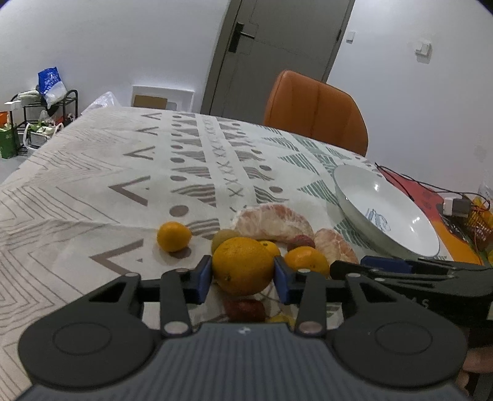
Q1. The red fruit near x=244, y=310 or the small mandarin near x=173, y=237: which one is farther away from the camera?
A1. The small mandarin.

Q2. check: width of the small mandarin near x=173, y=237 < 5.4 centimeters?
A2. Yes.

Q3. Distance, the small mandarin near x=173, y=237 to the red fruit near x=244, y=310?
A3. Approximately 7.7 centimeters.

